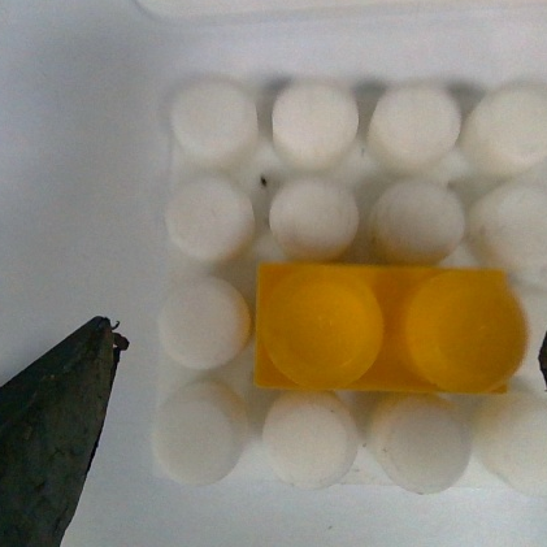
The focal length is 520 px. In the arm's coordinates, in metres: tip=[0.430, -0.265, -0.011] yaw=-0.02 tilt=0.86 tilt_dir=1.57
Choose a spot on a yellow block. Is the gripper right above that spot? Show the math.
Yellow block: at (383, 328)
Spot straight below the gripper: (319, 345)
Offset right in the image ≈ 0.016 m
Offset up in the image ≈ 0.005 m
Image right, in the arm's axes = (cos(yaw), sin(yaw)) = (cos(-0.02), sin(-0.02)) = (1.000, -0.020)
Image up, in the arm's axes = (-sin(yaw), cos(yaw)) = (0.020, 1.000)
Move = offset right × image right + offset up × image up = 0.016 × (1.000, -0.020) + 0.005 × (0.020, 1.000) = (0.016, 0.005) m
Target = tip + move = (0.430, -0.265) + (0.016, 0.005) = (0.446, -0.260) m
Length of the move = √(0.016² + 0.005²) = 0.017 m
Lined up (within 0.02 m)? 0.017 < 0.02, so yes
